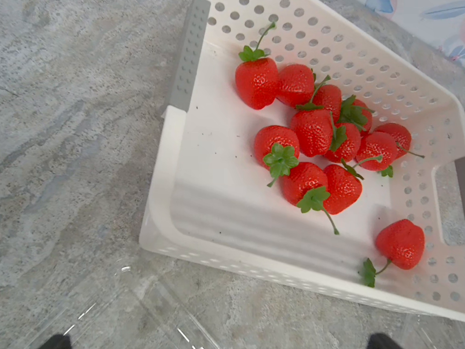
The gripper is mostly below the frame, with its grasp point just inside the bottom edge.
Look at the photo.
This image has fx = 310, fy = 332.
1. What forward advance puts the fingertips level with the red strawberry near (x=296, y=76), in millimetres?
around 232 mm
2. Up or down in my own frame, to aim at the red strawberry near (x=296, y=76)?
up
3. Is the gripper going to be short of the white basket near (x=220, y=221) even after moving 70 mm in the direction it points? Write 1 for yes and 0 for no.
1
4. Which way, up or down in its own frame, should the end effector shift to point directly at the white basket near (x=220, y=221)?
down
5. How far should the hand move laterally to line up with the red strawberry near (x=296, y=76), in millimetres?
right 72 mm
